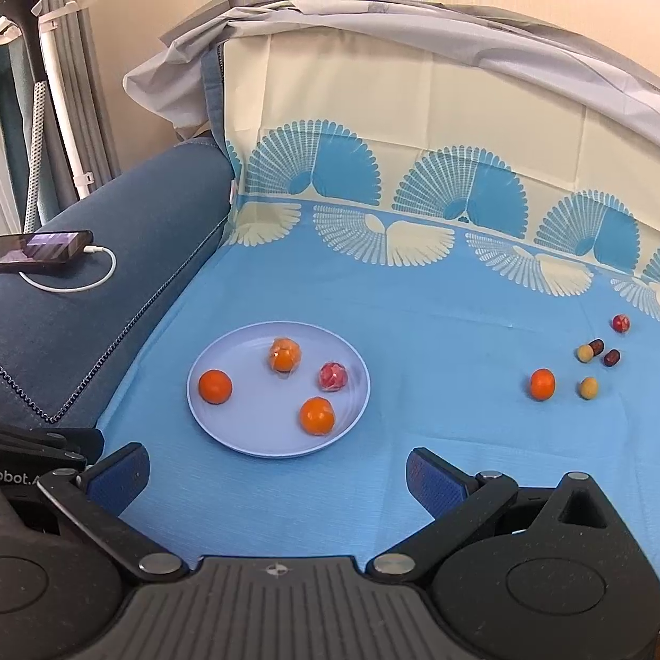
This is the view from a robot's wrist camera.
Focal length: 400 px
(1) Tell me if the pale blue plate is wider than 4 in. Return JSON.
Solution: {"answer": true}
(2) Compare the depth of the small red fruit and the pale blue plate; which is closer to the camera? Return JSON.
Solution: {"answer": "pale blue plate"}
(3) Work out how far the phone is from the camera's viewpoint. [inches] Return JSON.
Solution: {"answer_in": 15.6}
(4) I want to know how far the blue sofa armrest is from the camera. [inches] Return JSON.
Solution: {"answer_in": 16.0}
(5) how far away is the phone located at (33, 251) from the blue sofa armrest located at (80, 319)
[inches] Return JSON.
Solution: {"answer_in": 4.3}
